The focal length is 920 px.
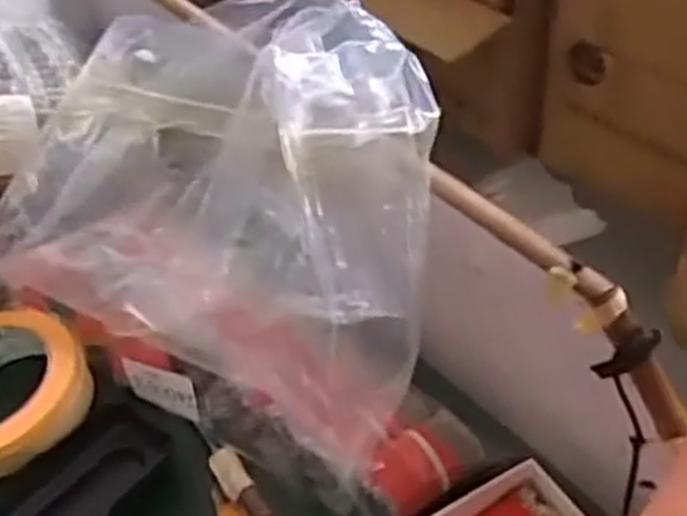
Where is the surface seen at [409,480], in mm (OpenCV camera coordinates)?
(32, 109, 449)

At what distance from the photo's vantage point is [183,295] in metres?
0.472

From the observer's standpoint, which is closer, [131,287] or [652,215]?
[131,287]

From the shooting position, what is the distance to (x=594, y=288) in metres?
0.387

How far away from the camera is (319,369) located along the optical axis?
476mm

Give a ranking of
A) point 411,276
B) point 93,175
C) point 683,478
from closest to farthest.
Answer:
point 683,478 → point 411,276 → point 93,175

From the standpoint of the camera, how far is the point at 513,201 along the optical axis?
160.3 cm

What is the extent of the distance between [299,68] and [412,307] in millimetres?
123

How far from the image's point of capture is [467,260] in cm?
45.4

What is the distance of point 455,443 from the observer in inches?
18.30

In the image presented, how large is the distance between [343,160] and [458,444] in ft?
0.518

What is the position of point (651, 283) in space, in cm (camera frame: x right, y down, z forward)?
(56.4, 4.6, 169.4)

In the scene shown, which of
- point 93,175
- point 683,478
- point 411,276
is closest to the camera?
point 683,478

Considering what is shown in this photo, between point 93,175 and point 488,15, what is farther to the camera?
point 488,15

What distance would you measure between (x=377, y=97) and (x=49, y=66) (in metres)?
0.271

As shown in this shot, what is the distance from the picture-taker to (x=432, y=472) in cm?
45.3

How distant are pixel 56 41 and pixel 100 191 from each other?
123 mm

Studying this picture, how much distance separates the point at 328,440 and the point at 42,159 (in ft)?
0.853

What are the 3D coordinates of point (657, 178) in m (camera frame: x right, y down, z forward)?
(0.541, -0.137, 1.594)

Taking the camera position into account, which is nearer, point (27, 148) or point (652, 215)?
point (27, 148)

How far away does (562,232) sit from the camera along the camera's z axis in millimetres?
1653

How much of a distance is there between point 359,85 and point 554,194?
1.258 meters

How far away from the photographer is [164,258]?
1.669ft
